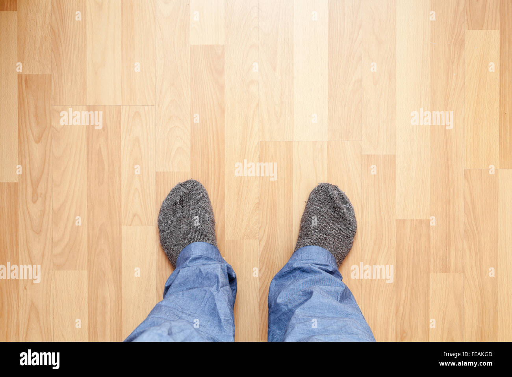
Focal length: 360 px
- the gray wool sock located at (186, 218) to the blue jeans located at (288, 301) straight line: 23.6 centimeters.
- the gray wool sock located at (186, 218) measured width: 10.4 centimeters.
